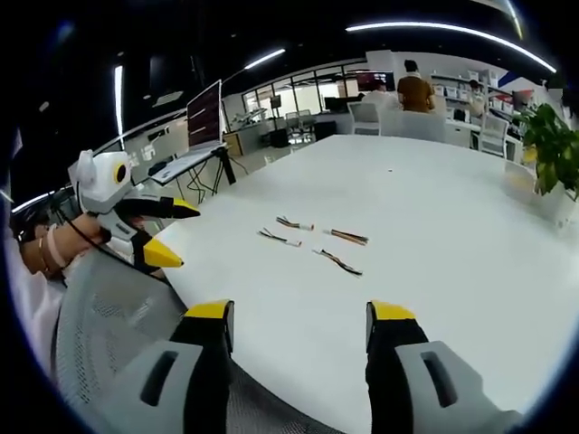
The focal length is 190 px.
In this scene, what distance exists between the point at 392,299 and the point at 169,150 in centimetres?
591.4

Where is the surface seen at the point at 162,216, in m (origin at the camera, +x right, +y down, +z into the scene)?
(-0.202, -0.009, 0.242)

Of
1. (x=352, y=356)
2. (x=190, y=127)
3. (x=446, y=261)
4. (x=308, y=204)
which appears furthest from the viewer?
(x=190, y=127)

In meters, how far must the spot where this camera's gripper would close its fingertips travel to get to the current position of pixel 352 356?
0.106

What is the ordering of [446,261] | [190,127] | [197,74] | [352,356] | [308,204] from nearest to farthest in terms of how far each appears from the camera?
[352,356], [446,261], [308,204], [197,74], [190,127]

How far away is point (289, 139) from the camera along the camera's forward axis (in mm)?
4851

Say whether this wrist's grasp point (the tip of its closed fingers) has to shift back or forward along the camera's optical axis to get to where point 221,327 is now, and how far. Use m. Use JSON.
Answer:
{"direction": "back", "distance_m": 0.054}

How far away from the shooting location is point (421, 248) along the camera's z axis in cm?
26.0

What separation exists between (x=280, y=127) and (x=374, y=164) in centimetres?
506.8

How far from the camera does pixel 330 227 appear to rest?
0.356 m

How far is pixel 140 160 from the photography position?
3.839 m

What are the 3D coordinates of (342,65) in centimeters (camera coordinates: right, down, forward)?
(130.1, -431.6, 384.1)

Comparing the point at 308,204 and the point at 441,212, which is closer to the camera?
the point at 441,212

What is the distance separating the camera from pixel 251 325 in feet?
0.709

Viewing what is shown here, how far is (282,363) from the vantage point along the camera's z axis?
0.168m

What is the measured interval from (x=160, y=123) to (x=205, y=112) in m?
5.441

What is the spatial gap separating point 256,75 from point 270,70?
473 mm

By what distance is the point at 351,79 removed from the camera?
155.90 inches

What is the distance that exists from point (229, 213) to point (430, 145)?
991 mm

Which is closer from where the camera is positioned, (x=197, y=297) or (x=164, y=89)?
(x=197, y=297)

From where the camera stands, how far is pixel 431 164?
0.544m

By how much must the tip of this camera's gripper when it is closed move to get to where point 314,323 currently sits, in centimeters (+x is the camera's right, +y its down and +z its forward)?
(1.2, 6.5, 7.8)

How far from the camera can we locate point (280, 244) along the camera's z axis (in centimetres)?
34.3

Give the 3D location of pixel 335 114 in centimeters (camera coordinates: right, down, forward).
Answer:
(93.0, -250.7, 388.2)

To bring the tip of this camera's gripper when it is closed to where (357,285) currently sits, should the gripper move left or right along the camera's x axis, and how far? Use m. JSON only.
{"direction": "right", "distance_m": 0.073}

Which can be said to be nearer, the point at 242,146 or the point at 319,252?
the point at 319,252

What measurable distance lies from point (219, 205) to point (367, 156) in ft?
1.876
